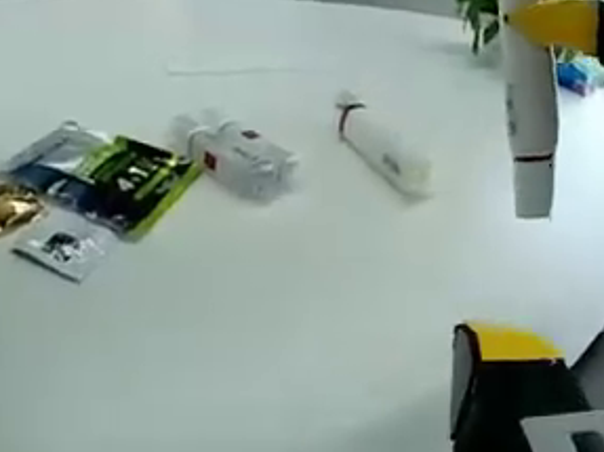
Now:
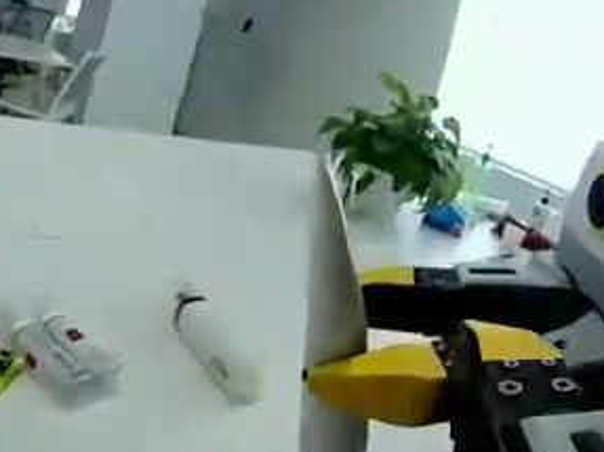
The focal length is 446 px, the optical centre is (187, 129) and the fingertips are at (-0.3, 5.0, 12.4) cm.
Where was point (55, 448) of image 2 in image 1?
[245, 239]
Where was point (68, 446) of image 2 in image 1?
[257, 237]
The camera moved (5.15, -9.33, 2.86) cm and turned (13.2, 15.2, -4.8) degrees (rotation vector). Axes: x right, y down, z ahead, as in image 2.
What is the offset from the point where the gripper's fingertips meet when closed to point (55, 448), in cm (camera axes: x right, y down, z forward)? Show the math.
In image 1: (245, 239)
Lens distortion: too large to triangulate
Depth by eye ≈ 27.2 cm
Right of the camera ≈ -10.3 cm
Down from the camera ≈ 25.0 cm
Offset = (right, down, depth) − fingertips = (-10.3, 25.0, 27.2) − (-0.3, 5.0, 12.4) = (-10.0, 20.0, 14.8) cm
Between the fingers? no
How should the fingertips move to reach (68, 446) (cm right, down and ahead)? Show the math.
In image 1: (257, 237)
Lens distortion: too large to triangulate
Depth by eye ≈ 27.7 cm
Right of the camera ≈ -9.4 cm
Down from the camera ≈ 25.0 cm
Offset = (right, down, depth) − fingertips = (-9.4, 25.0, 27.7) − (-0.3, 5.0, 12.4) = (-9.1, 20.0, 15.3) cm
Between the fingers? no
